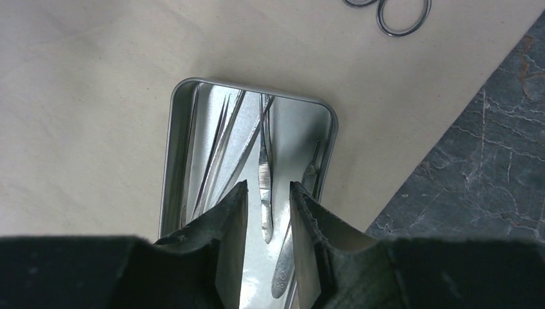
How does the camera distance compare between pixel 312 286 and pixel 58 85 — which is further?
pixel 58 85

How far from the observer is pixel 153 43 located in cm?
16.2

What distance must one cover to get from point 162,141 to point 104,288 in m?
0.159

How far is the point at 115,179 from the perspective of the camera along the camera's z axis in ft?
0.623

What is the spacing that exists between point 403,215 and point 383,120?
0.065m

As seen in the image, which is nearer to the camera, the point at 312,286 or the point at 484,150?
the point at 312,286

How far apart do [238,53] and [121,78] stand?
2.95 inches

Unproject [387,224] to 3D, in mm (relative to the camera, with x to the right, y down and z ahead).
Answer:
(77, 46, 183)

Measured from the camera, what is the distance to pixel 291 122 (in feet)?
0.551

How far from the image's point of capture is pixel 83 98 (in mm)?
176

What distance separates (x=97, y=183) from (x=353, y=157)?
17.4 centimetres

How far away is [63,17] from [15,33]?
3.4 centimetres

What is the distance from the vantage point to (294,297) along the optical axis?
0.200 meters

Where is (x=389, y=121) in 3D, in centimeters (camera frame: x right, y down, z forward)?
(6.9, -2.0, 16.2)

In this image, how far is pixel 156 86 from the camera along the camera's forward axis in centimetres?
16.9

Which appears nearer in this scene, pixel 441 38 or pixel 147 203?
pixel 441 38

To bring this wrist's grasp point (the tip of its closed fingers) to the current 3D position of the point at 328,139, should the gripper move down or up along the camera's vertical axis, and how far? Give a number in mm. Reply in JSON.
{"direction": "up", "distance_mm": 26}

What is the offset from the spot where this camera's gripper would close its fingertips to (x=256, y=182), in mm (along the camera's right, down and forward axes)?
(-8, 1, 31)

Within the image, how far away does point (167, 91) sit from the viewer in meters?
0.170

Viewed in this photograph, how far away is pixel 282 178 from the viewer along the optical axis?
178 mm

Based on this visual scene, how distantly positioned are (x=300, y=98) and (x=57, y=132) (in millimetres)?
163

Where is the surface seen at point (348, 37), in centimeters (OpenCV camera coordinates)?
(4.3, -6.5, 15.2)

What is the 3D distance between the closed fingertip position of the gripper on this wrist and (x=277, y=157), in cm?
3.0

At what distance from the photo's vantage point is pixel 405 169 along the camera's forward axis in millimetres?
166

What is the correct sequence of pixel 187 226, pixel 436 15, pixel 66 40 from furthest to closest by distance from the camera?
pixel 66 40
pixel 436 15
pixel 187 226

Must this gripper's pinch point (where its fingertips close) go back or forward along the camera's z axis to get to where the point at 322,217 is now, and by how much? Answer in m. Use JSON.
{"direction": "back", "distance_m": 0.055}

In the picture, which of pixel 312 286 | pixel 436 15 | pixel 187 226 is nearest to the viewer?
pixel 312 286
